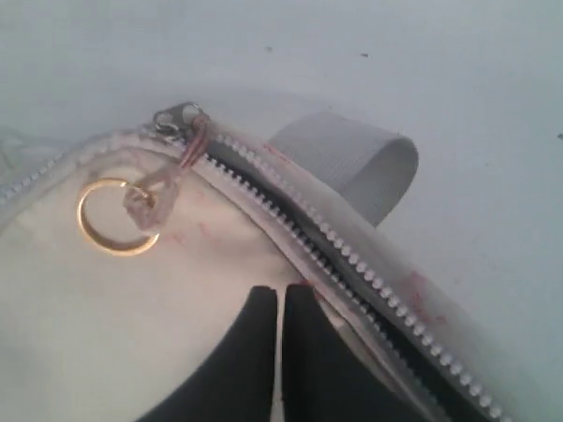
Query: Camera distance of point (265, 103)? [cm] A rough figure will do. Digits only.
Result: 26
Query: Camera distance of point (149, 94)? [cm] A rough figure will do. Digits only.
Result: 25
Query: Camera distance of point (96, 353)? [cm] A rough figure will do. Digits only.
Result: 21
